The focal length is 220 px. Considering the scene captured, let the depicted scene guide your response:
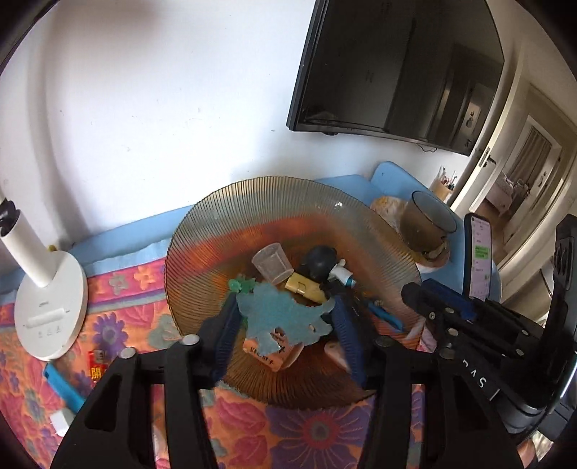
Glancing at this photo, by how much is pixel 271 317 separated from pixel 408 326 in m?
0.156

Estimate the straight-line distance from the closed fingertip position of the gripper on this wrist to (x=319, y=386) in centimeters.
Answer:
9.4

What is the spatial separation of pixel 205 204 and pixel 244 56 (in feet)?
0.645

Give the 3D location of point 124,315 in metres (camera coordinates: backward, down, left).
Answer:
(-0.188, 0.082, 0.178)

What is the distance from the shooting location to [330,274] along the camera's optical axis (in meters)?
0.258

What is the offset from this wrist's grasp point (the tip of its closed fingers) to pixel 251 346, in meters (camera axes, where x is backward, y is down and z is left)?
(-0.047, 0.057, 0.029)

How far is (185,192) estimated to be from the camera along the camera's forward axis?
0.313 meters

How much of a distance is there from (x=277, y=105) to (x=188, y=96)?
133mm

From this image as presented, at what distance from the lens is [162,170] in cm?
26.5

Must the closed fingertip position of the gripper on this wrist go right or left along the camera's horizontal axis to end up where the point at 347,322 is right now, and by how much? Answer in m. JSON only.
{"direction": "right", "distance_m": 0.028}

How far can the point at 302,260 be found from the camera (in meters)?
0.278

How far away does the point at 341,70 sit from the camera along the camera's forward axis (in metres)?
0.185

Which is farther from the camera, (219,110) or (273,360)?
(219,110)

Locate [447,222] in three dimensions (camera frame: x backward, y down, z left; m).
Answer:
(-0.311, -0.033, -0.282)

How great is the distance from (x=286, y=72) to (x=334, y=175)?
273 mm

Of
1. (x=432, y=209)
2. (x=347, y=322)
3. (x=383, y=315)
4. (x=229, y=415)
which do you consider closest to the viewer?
(x=347, y=322)

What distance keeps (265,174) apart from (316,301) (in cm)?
24.0

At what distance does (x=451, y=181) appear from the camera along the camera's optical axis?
846mm

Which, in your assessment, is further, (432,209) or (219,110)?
(432,209)

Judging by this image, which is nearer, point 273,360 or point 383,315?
point 273,360

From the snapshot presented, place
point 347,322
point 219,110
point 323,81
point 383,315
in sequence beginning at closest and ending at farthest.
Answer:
point 347,322 < point 323,81 < point 383,315 < point 219,110

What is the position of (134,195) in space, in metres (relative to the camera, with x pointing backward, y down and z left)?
(-0.263, -0.066, 0.219)

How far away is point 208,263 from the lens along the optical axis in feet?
0.775

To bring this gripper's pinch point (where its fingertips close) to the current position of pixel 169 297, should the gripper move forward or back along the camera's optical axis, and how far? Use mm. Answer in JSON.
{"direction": "forward", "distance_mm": 20}

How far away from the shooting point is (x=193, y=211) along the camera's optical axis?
8.41 inches

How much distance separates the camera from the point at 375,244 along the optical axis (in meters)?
0.279

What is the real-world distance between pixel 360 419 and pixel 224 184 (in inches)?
14.77
